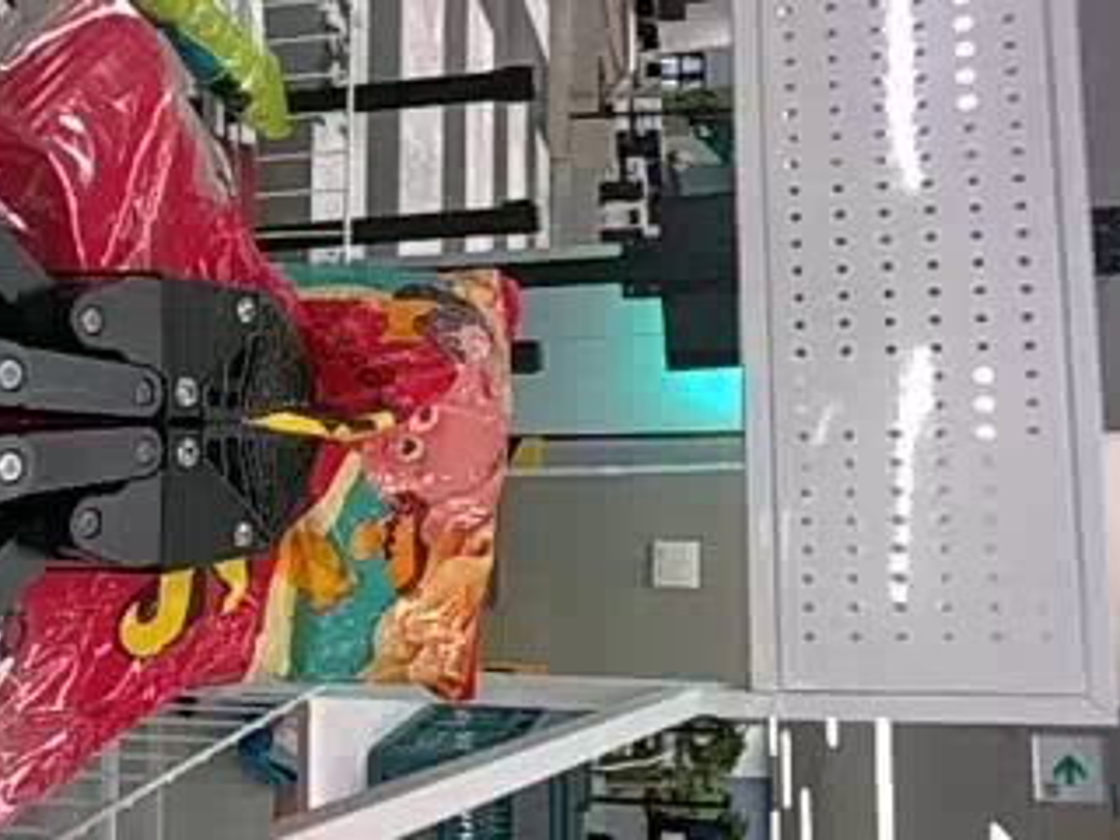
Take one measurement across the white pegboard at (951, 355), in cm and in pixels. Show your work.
Physical size ≈ 18.0 cm
Edge pixels: (768, 362), (1097, 351)
Size in the image = √((1097 - 768)² + (362 - 351)²) = 329 px
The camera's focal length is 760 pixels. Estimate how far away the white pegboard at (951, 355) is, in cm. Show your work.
Depth = focal length × physical size / size in the image = 760 × 18.0 / 329 = 41.6 cm
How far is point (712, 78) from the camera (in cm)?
707.8
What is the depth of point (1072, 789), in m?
2.33
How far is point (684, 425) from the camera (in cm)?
205.0
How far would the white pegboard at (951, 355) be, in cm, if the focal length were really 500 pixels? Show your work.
Depth = focal length × physical size / size in the image = 500 × 18.0 / 329 = 27.4 cm
